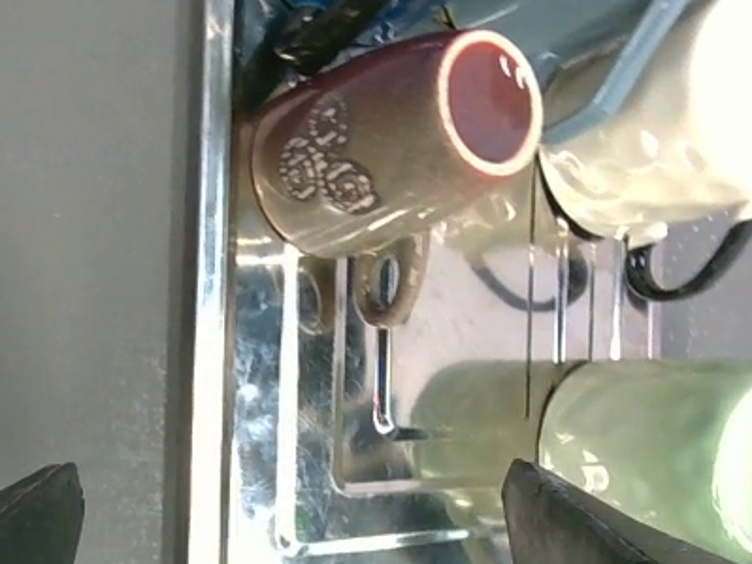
How far is the pale green ceramic mug beyond where the jaws currently end, along the gripper axis?
A. 7.5 cm
B. 12.1 cm
Answer: A
Sideways move to line up with the pale green ceramic mug, please.
A. 15.9 cm right
B. 15.9 cm left
Answer: A
Estimate the straight-line distance from the gripper tips to the shiny steel tray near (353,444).
A. 24.5 cm
B. 14.6 cm
C. 8.7 cm
Answer: B
